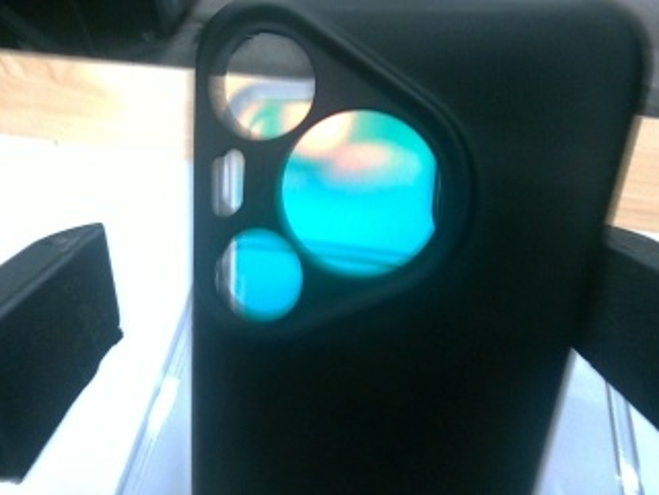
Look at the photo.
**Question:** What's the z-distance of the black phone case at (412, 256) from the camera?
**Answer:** 9.7 cm

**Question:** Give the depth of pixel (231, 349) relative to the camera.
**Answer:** 9.2 cm

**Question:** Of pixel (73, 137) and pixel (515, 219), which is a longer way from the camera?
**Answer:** Pixel (73, 137)

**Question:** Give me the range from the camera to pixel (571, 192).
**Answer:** 7.6 cm

